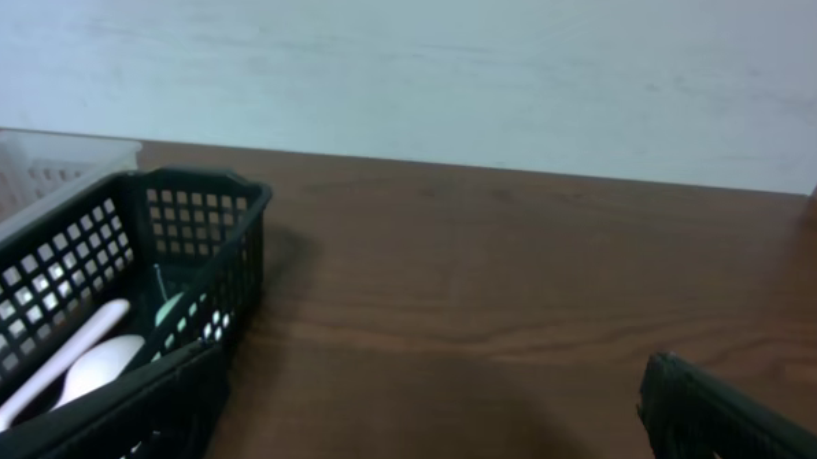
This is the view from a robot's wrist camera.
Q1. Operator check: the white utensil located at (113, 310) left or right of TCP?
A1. left

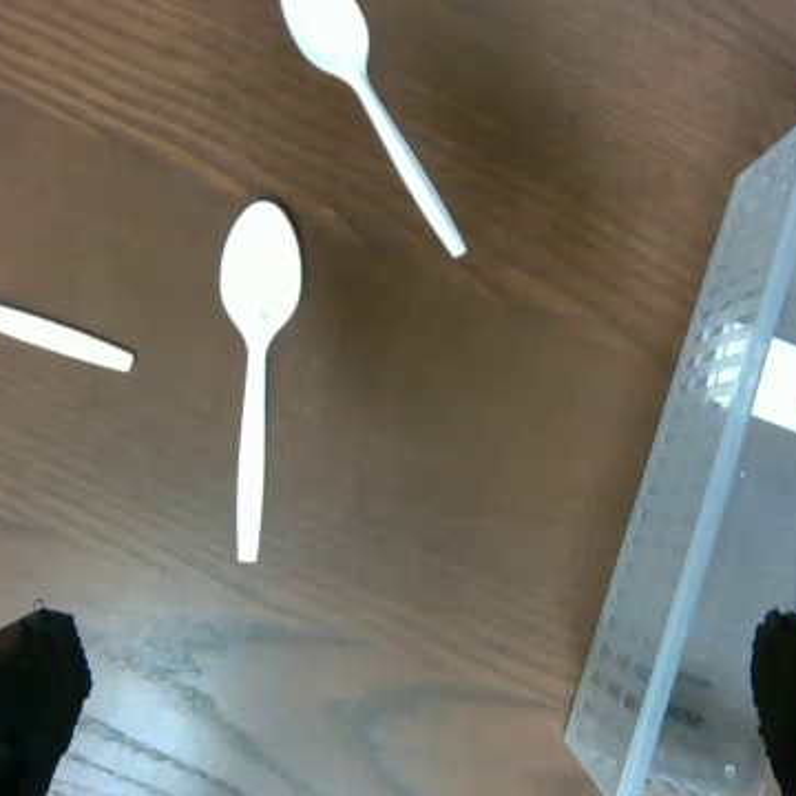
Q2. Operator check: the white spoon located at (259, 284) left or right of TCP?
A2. left

